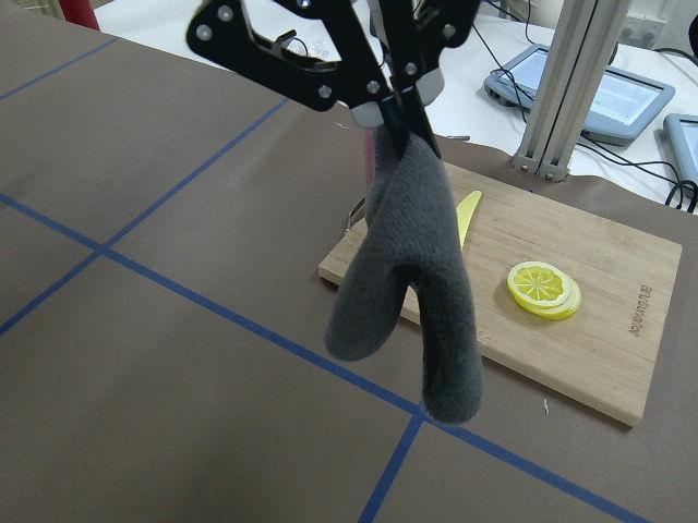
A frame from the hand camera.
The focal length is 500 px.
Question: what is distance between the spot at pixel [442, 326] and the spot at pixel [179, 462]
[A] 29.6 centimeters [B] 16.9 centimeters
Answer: A

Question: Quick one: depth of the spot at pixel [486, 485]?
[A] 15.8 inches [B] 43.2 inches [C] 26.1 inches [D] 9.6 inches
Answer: A

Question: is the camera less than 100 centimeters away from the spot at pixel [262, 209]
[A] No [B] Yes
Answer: B

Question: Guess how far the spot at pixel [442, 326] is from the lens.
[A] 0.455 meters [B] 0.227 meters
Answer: B

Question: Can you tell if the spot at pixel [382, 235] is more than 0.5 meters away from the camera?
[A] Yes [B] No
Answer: B

